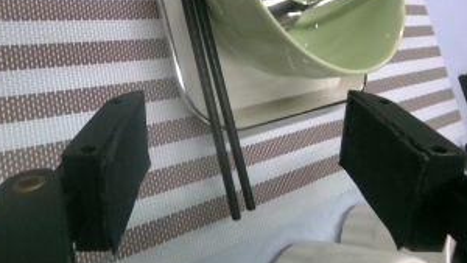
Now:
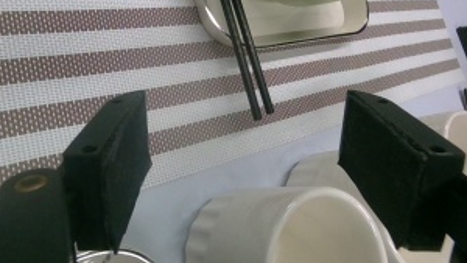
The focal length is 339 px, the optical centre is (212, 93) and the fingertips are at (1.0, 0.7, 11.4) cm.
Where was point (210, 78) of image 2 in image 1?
[187, 161]
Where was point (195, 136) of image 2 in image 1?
[166, 232]
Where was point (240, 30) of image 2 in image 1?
[220, 110]
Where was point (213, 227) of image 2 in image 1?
out of view
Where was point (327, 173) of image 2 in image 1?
out of view
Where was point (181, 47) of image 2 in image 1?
[155, 127]
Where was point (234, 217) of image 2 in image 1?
out of view
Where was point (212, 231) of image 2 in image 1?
out of view
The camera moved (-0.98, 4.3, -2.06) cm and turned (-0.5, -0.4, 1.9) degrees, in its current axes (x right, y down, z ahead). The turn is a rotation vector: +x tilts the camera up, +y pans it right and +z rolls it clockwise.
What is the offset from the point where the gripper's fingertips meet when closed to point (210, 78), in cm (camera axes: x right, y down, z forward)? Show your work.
Same point in image 1: (187, 161)
Lens distortion: small
With the camera's turn undone = (187, 161) rotated by (0.5, 0.4, -1.9) degrees = (192, 159)
Disparity in y = 159 - 78 = 81 px
Pixels from centre = 159 - 93 = 66 px
Depth = (focal length × move down - pixels from centre × move ahead) / disparity = (339 × 4.3 - 66 × (-2.06)) / 81 = (1457.7 - (-135.96)) / 81 = 1593.66 / 81 = 19.7 cm
Right of the camera = (x - centre x) × depth / focal length = (210 - 212) × 19.7 / 339 = -0.1 cm
Down from the camera = (y - centre y) × depth / focal length = (78 - 93) × 19.7 / 339 = -0.9 cm
From the fingertips = (right, down, depth) - fingertips = (-0.1, -0.9, 19.7) - (1.0, 0.7, 11.4) = (-1.1, -1.6, 8.3) cm
Would closing now pinch that exact spot? no
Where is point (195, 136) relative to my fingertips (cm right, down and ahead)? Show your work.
Same point in image 1: (166, 232)
Lens distortion: small
With the camera's turn undone = (166, 232) rotated by (0.5, 0.4, -1.9) degrees = (173, 230)
Disparity in y = 230 - 136 = 94 px
Pixels from centre = 230 - 93 = 137 px
Depth = (focal length × move down - pixels from centre × move ahead) / disparity = (339 × 4.3 - 137 × (-2.06)) / 94 = (1457.7 - (-282.22)) / 94 = 1739.92 / 94 = 18.5 cm
Right of the camera = (x - centre x) × depth / focal length = (195 - 212) × 18.5 / 339 = -0.9 cm
Down from the camera = (y - centre y) × depth / focal length = (136 - 93) × 18.5 / 339 = 2.3 cm
From the fingertips = (right, down, depth) - fingertips = (-0.9, 2.3, 18.5) - (1.0, 0.7, 11.4) = (-1.9, 1.6, 7.1) cm
Would closing now pinch that exact spot? no
